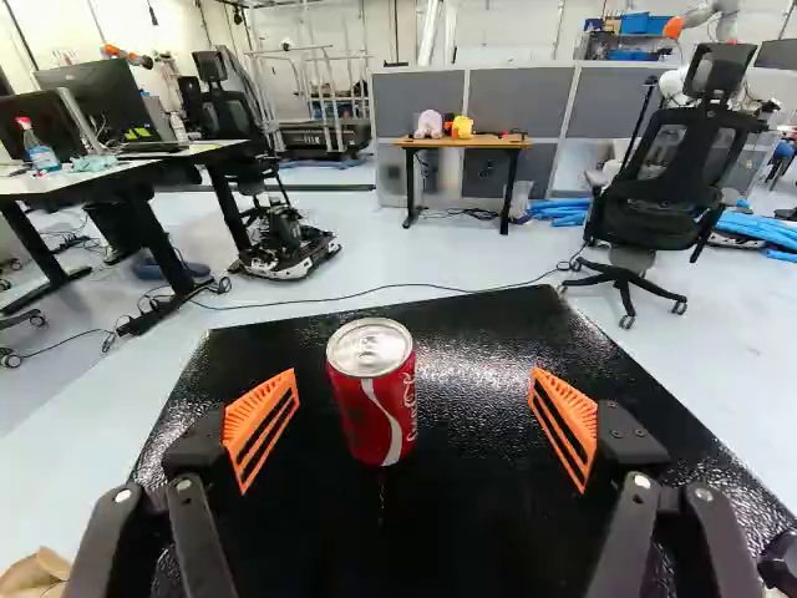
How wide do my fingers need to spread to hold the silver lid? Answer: 5.1 cm
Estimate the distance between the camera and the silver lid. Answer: 18.3 cm
